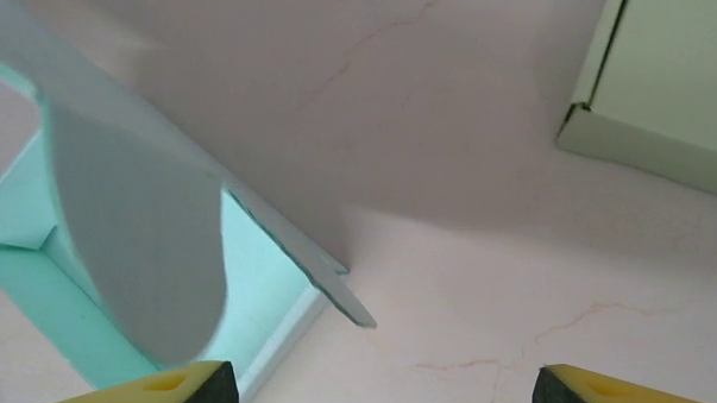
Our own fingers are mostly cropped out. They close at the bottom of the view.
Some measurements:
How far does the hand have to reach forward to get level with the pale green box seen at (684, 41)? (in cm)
11.2 cm in the pointing direction.

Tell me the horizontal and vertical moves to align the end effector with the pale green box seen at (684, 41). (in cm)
Just 10.9 cm right and 5.4 cm up.

